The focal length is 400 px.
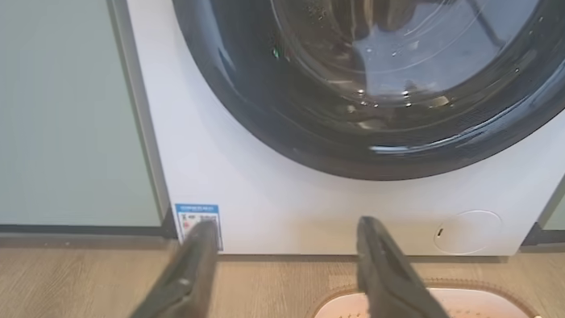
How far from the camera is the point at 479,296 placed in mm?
494

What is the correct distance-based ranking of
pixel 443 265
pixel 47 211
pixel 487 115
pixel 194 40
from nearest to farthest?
pixel 194 40
pixel 487 115
pixel 47 211
pixel 443 265

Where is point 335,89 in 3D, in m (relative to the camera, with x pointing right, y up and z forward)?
(0.066, 0.085, 0.497)

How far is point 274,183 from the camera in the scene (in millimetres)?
588

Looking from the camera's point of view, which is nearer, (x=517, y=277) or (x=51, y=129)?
(x=51, y=129)

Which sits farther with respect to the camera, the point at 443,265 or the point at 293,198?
the point at 443,265

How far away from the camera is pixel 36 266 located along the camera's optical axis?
0.715m

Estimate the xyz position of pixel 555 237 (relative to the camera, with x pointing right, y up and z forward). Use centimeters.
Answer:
(50.9, -14.6, 70.3)

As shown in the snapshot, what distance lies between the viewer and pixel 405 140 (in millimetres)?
500

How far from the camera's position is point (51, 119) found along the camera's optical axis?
21.22 inches

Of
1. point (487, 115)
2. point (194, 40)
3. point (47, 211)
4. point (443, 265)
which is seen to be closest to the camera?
point (194, 40)

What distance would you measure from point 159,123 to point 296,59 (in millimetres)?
199

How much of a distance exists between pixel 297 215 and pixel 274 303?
0.507 feet

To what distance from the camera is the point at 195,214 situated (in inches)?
24.90

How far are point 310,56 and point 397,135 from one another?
0.147 metres

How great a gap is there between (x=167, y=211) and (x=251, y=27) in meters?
0.344

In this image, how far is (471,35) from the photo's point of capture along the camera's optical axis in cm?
47.3

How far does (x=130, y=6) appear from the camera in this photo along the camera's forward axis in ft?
1.458

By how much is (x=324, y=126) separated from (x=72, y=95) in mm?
322

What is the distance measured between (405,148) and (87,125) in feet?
1.386

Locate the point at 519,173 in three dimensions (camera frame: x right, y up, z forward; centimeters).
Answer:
(35.5, -2.2, 57.5)

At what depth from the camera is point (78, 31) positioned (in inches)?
18.32

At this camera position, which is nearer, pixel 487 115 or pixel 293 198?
pixel 487 115
